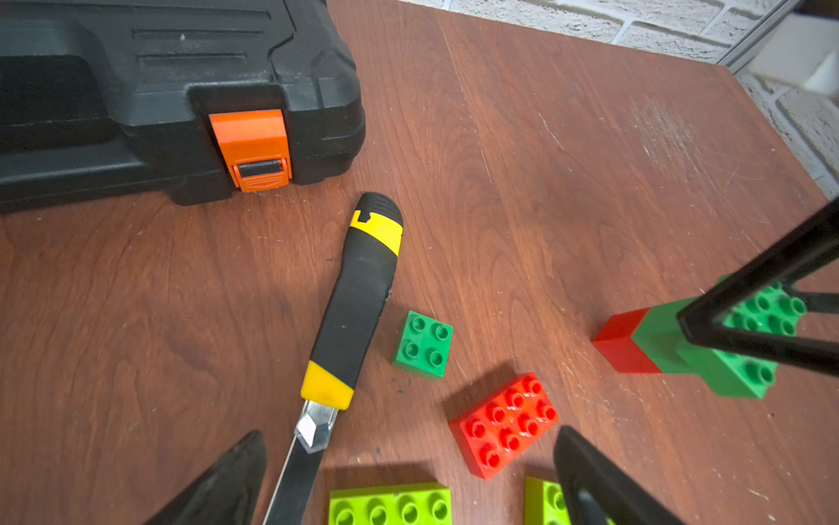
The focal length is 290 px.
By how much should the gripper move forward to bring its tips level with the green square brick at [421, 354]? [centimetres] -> approximately 7.8 centimetres
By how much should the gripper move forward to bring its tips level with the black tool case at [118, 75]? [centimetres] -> approximately 9.5 centimetres
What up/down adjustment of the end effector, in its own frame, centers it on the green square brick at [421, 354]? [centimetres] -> down by 3.7 centimetres
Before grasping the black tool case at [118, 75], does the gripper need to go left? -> yes
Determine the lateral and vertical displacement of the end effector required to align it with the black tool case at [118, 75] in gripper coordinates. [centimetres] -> left by 13.5 centimetres, up by 10.2 centimetres
